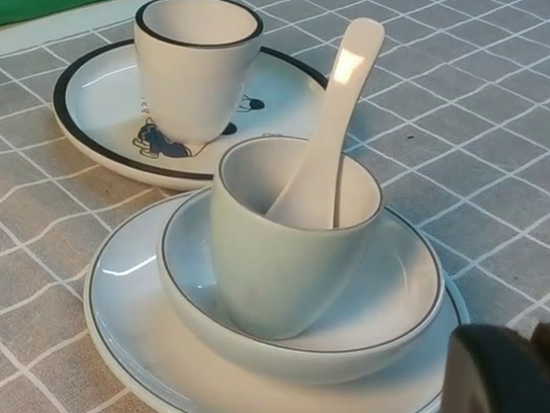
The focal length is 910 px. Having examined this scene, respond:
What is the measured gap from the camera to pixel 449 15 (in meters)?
0.800

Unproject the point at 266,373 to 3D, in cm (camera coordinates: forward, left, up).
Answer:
(39.3, 0.4, -7.0)

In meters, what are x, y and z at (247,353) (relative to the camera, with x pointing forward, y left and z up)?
(0.385, 0.012, -0.061)

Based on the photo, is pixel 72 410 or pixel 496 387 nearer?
pixel 496 387

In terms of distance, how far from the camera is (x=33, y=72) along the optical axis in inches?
24.94

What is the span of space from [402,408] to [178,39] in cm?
26.8

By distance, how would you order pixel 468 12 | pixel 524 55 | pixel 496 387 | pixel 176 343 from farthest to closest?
pixel 468 12
pixel 524 55
pixel 176 343
pixel 496 387

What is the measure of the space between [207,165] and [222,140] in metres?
0.032

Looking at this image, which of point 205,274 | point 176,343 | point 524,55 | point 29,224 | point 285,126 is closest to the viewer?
point 176,343

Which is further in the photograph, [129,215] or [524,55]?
[524,55]

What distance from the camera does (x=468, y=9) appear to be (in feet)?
2.667

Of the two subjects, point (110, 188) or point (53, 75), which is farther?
point (53, 75)

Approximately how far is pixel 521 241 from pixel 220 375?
0.215m

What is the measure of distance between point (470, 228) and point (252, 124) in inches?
6.02

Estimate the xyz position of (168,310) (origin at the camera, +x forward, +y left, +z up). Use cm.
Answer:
(44.1, 5.1, -5.0)

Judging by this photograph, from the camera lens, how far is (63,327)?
430 mm

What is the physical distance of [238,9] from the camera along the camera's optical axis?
560 mm

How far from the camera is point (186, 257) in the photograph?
45.0 cm

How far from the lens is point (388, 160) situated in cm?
59.4

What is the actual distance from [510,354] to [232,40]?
46.2cm

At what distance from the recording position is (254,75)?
641 mm

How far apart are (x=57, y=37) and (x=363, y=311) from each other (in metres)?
0.360

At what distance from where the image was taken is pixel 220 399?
1.315 ft
